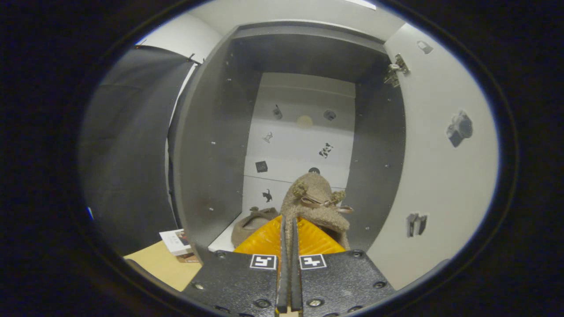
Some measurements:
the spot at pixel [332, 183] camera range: 46 cm
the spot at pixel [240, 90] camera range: 33 cm
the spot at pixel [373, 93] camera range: 28 cm
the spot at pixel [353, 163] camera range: 42 cm
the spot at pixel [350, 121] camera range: 44 cm
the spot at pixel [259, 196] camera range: 49 cm
